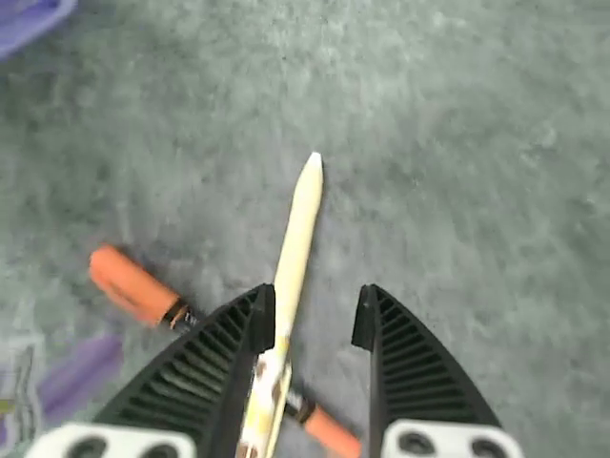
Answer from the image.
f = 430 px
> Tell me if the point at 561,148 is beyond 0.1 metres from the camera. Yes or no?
Yes.
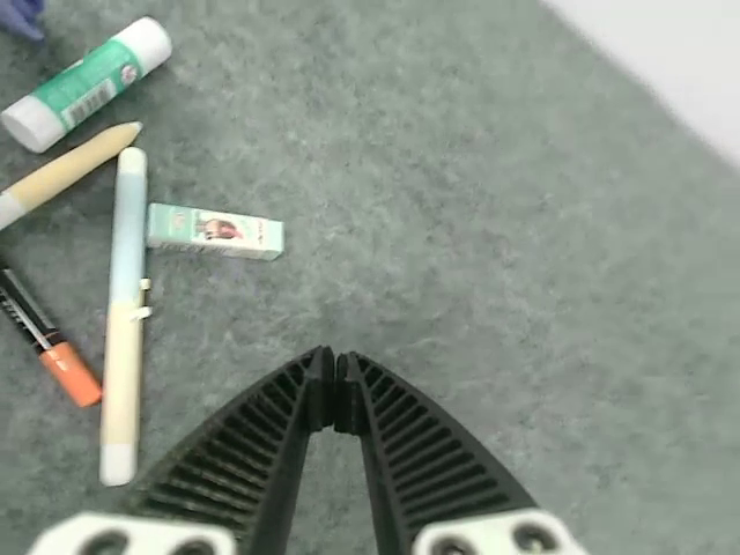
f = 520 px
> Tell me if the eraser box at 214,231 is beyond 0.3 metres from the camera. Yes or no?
No.
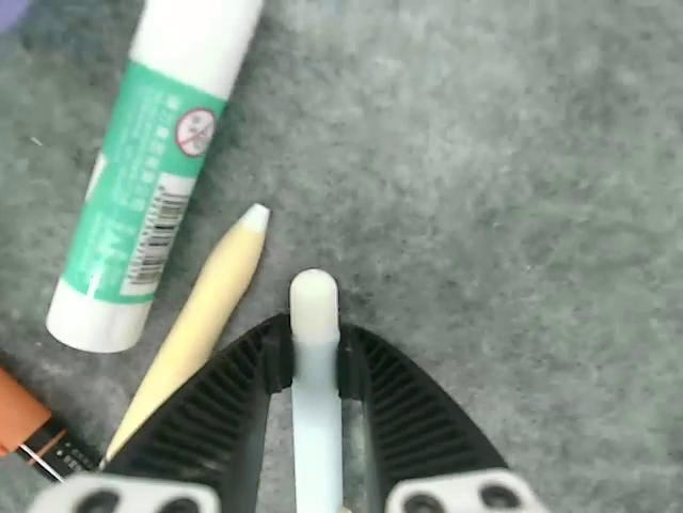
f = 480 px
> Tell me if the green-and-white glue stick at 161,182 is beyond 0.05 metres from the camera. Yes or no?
Yes.
